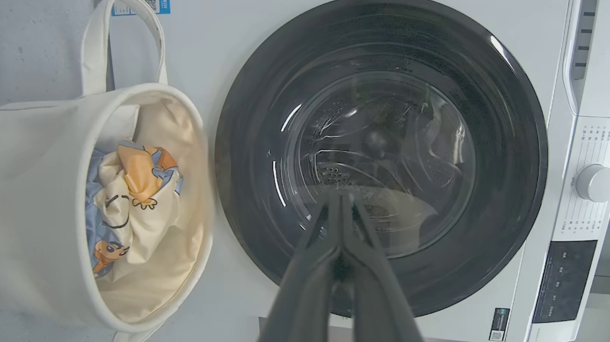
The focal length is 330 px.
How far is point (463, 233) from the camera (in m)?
0.51
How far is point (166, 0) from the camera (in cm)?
49.5
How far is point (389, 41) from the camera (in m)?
0.46
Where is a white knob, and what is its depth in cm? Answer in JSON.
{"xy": [595, 183], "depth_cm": 46.9}
